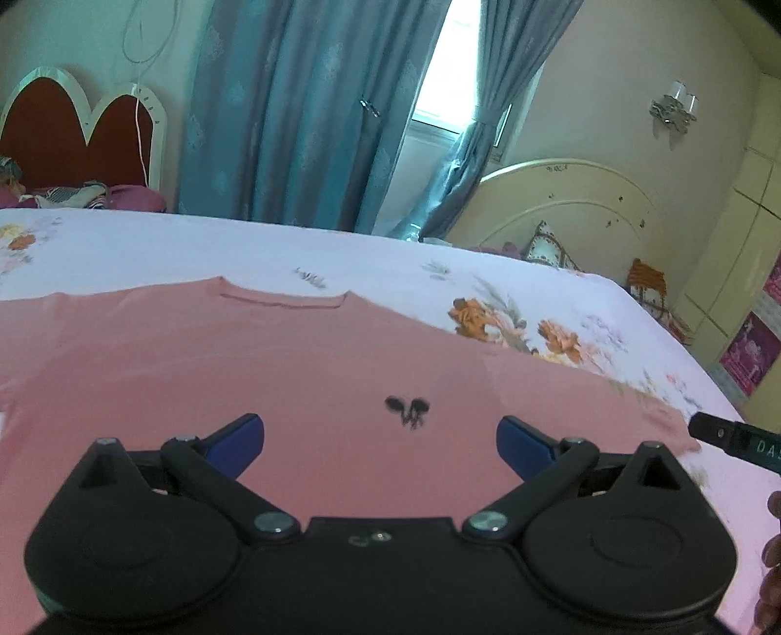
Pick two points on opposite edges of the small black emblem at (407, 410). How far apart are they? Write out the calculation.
True size ≈ 4.1 cm
Opposite edges: (384, 400), (424, 417)
Size in the image = √((424 − 384)² + (417 − 400)²) = 43 px
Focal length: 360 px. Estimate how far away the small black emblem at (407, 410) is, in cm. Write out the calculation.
Distance = focal length × true size ÷ size in the image = 360 × 4.1 ÷ 43 = 34.3 cm
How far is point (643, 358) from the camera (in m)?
0.588
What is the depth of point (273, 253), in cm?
52.1
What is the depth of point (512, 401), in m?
0.388
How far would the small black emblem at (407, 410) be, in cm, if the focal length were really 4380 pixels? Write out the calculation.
Distance = focal length × true size ÷ size in the image = 4380 × 4.1 ÷ 43 = 417.6 cm
